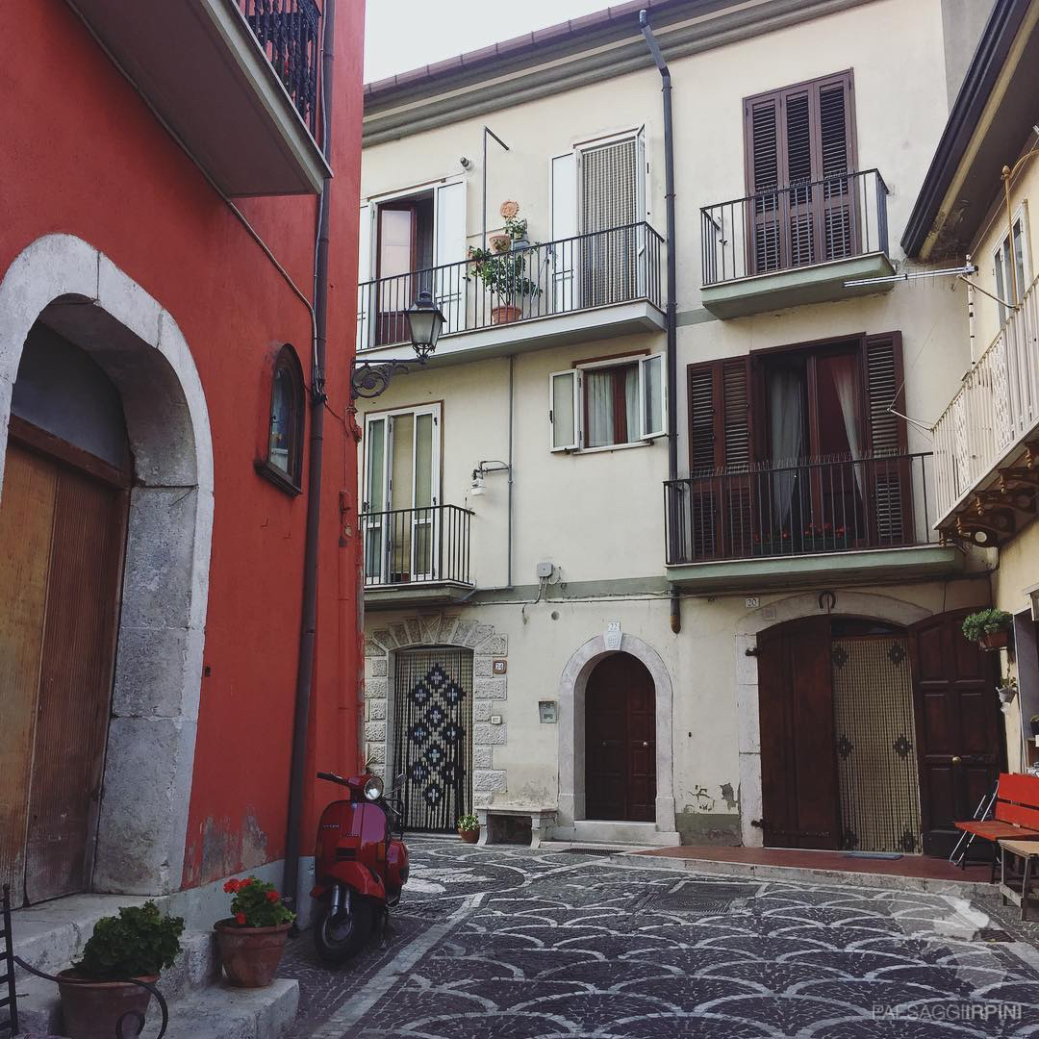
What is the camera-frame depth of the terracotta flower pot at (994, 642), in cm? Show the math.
Edge pixels: (979, 644), (1009, 639)
Physical size parallel to the image plane ≈ 30.3 cm
Size in pixels = √((1009 - 979)² + (644 - 639)²) = 30 px
Focal length ≈ 1090 px
Depth = focal length × physical size / size in pixels = 1090 × 30.3 / 30 = 1100.9 cm
